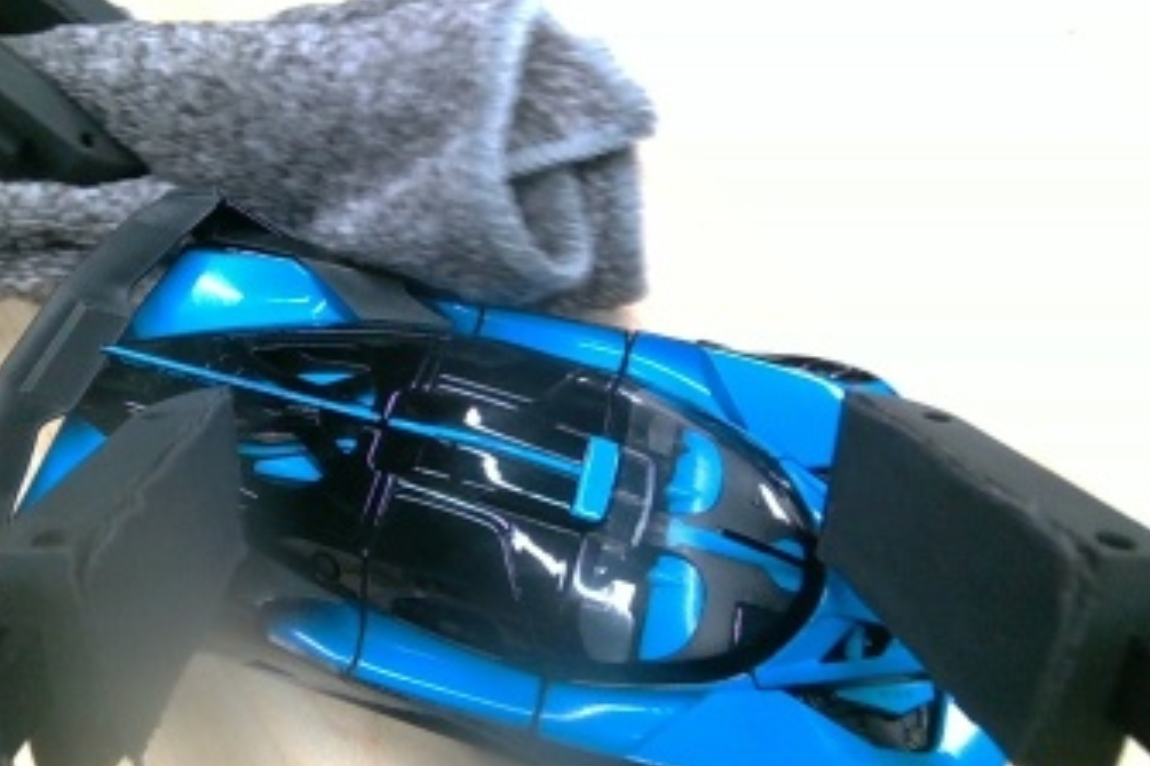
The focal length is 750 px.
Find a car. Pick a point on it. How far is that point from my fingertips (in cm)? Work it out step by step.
Where the fingertips would meet: at (524, 430), depth ≈ 11.2 cm
Car: at (530, 571), depth ≈ 9.4 cm
Forward = object depth - fingertip depth = 9.4 - 11.2 = -1.8 cm
Right of the fingertips ≈ -0.1 cm
Down from the fingertips ≈ 1.7 cm
Distance = √(forward² + right² + down²) = √((-1.8)² + (-0.1)² + 1.7²) = 2.5 cm
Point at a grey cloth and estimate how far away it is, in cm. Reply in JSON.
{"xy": [403, 118], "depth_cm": 11.7}
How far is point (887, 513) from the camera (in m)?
0.077
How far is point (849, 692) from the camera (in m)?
0.094
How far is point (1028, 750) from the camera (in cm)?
6.2
